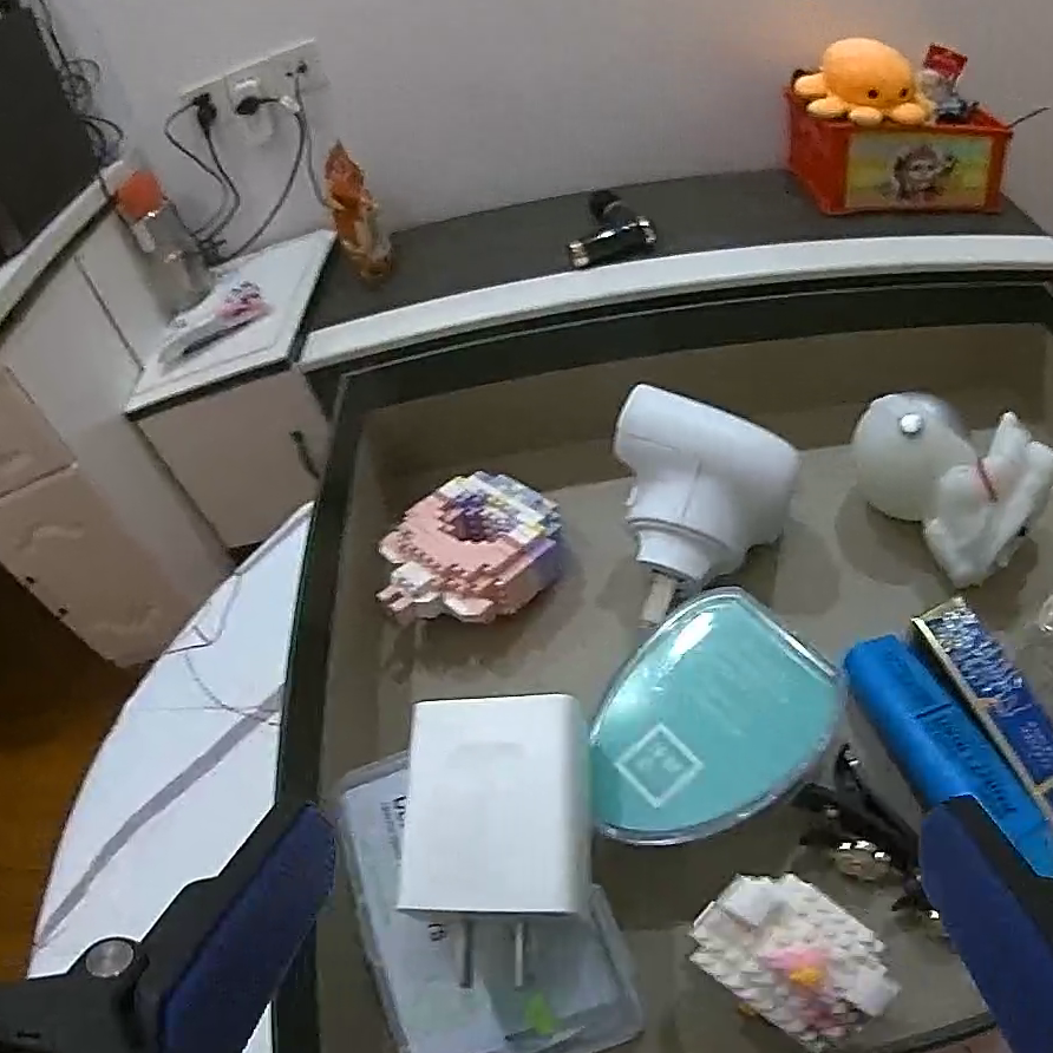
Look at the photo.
To pick up the teal case at (715, 728), how wide is it across?
Answer:
6.7 centimetres
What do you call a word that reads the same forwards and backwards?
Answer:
A palindrome
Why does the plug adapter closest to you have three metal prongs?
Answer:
It shows two prongs, not three
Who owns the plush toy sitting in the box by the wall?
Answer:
Can't tell from the photo
distance camera the white charger at (497, 805)
Answer:
14.7 centimetres
Depth to the teal case at (715, 728), please.
Answer:
17.5 centimetres
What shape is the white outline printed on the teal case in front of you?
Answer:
Diamond
